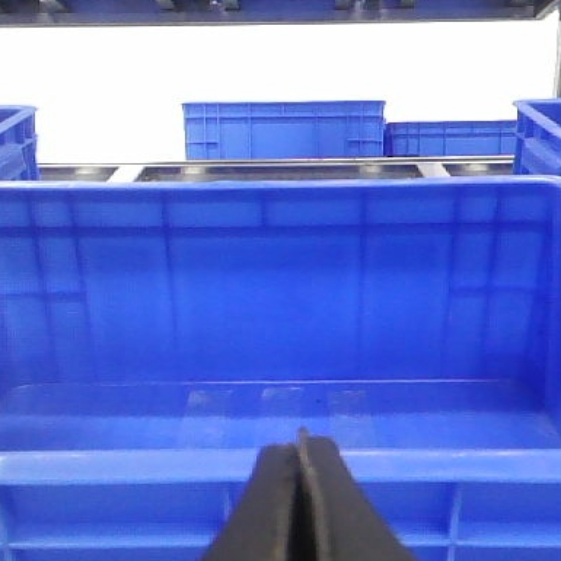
(1) Could you estimate how far the box at (42, 467) is from the fingertips of the gripper, in inches? Spell it out.
Solution: Five inches.
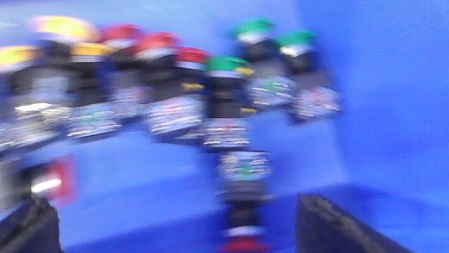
(2) Could you estimate how far the blue crate at (380, 70) is from the fingertips of the gripper, in inches? Spell it out.
Solution: Ten inches.
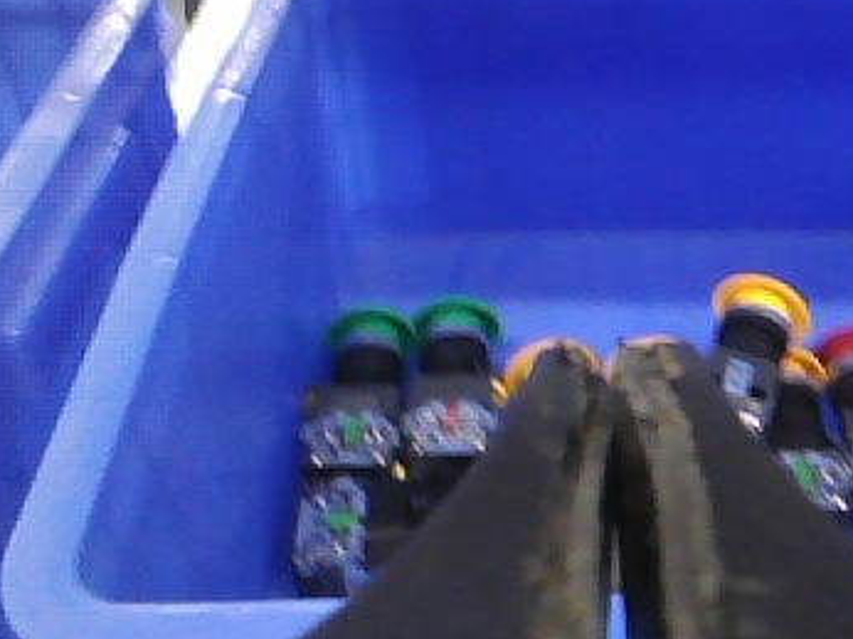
(3) Could you estimate how far the yellow button at (760, 304) is from the fingertips of the gripper, in inches? Spell it out.
Solution: Fourteen inches.
